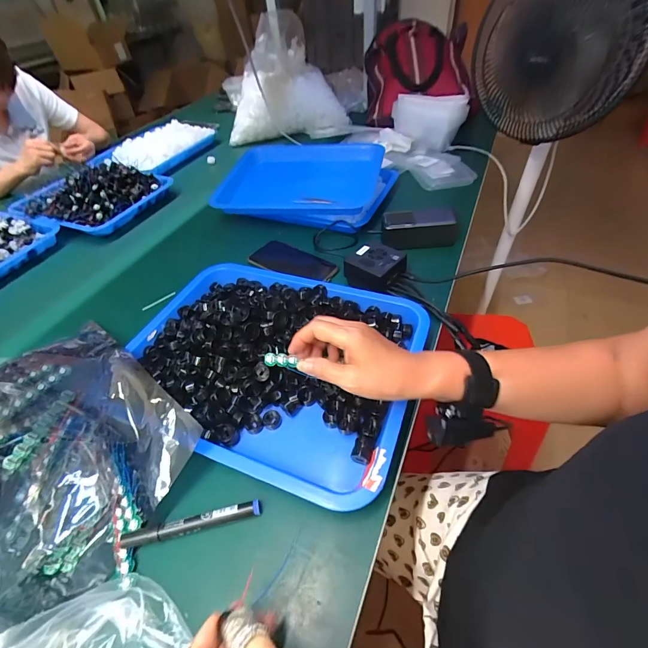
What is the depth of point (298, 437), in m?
0.439
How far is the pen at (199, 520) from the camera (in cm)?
34.7
